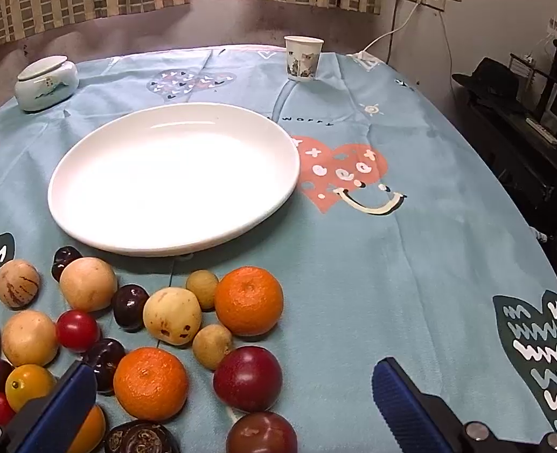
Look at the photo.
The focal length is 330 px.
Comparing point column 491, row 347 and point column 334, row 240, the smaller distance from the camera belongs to point column 491, row 347.
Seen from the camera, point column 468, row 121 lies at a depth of 127.0 centimetres.
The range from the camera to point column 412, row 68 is 117.3 centimetres.
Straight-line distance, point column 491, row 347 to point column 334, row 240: 17.0 centimetres.
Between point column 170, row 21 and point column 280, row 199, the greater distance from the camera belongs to point column 170, row 21.
